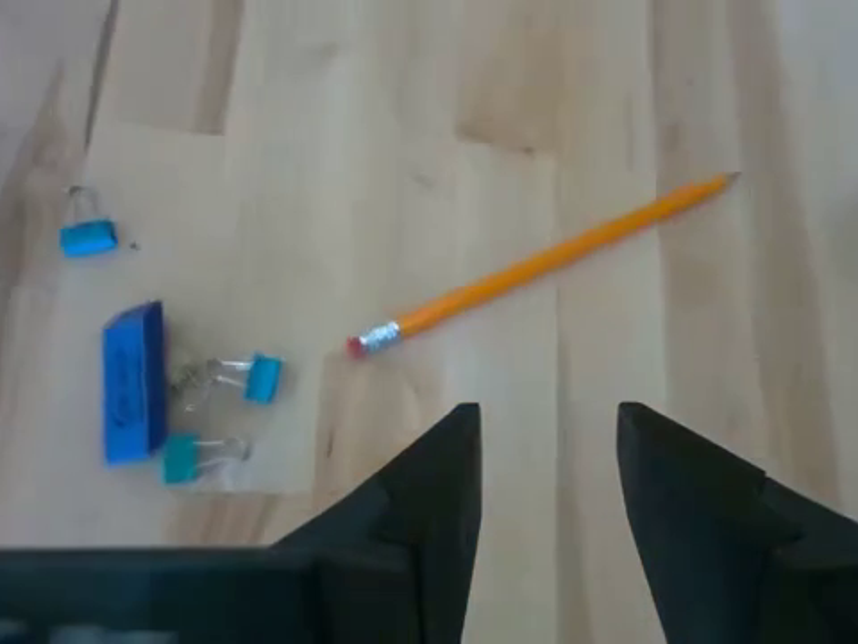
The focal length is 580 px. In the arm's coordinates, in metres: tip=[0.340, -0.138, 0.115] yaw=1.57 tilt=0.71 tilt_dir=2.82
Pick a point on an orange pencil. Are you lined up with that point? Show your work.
Orange pencil: pixel (546, 265)
Where the gripper would land if it went straight down: (450, 470)
Error right in the picture: about 0.035 m
Error up in the picture: about 0.080 m
Picture right, in the arm's axes = (cos(yaw), sin(yaw)) = (cos(1.57), sin(1.57)) = (0.001, 1.000)
Picture up, in the arm's axes = (-sin(yaw), cos(yaw)) = (-1.000, 0.001)
Move = error right * picture right + error up * picture up = 0.035 * (0.001, 1.000) + 0.080 * (-1.000, 0.001) = (-0.080, 0.035) m
Goal = tip + move = (0.340, -0.138) + (-0.080, 0.035) = (0.260, -0.103) m
Length of the move = sqrt((-0.080)^2 + 0.035^2) = 0.087 m
Lined up (within 0.02 m)? 0.087 >= 0.02, so no
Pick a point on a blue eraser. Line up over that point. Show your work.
Blue eraser: pixel (133, 380)
Where the gripper would land if it went straight down: (450, 470)
Error right in the picture: about -0.102 m
Error up in the picture: about 0.024 m
Picture right, in the arm's axes = (cos(yaw), sin(yaw)) = (cos(1.57), sin(1.57)) = (0.001, 1.000)
Picture up, in the arm's axes = (-sin(yaw), cos(yaw)) = (-1.000, 0.001)
Move = error right * picture right + error up * picture up = -0.102 * (0.001, 1.000) + 0.024 * (-1.000, 0.001) = (-0.024, -0.102) m
Goal = tip + move = (0.340, -0.138) + (-0.024, -0.102) = (0.316, -0.240) m
Length of the move = sqrt((-0.024)^2 + (-0.102)^2) = 0.105 m
Lined up before moving (within 0.02 m)? 0.105 >= 0.02, so no
